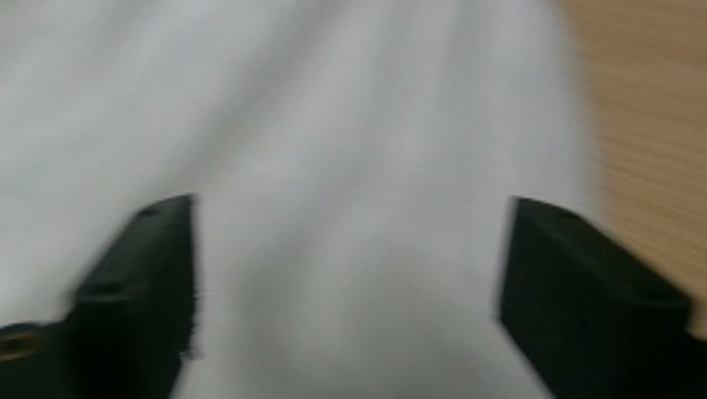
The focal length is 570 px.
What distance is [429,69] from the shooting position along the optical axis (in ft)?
0.725

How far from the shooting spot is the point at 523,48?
228 mm

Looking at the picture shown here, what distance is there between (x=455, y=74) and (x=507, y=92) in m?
0.020

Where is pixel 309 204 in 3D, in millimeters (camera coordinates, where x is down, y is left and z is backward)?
(2, 15, -183)

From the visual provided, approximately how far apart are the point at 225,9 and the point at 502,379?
0.604 feet

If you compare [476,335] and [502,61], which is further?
[502,61]

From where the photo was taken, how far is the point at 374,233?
17.7cm

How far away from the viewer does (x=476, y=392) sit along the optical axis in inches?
5.82

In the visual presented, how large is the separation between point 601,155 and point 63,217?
178 mm

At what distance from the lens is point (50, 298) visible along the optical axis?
162 mm

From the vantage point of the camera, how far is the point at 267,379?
0.483ft

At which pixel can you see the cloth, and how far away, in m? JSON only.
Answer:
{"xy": [1, 97], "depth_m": 0.206}

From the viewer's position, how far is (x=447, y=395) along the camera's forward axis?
0.147 m

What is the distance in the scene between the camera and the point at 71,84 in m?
0.211

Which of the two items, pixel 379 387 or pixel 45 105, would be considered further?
pixel 45 105

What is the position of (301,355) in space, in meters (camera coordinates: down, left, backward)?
(0.042, 0.014, -0.152)
